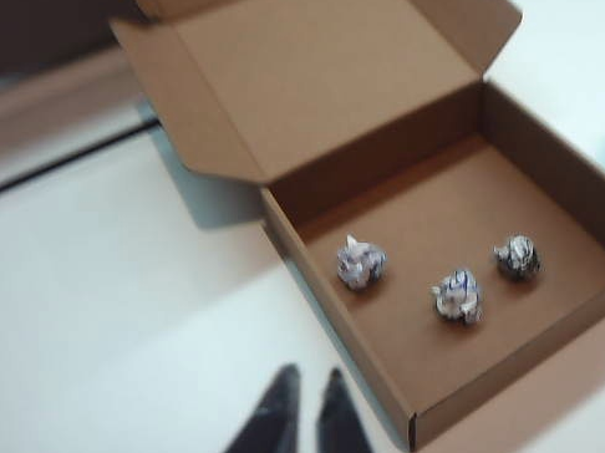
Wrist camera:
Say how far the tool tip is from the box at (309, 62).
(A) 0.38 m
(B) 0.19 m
(A) 0.38 m

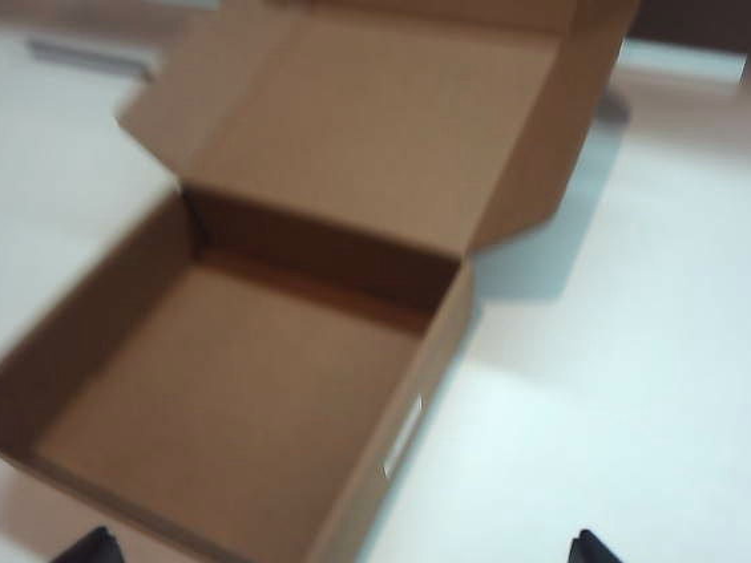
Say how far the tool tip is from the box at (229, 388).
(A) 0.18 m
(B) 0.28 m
(B) 0.28 m

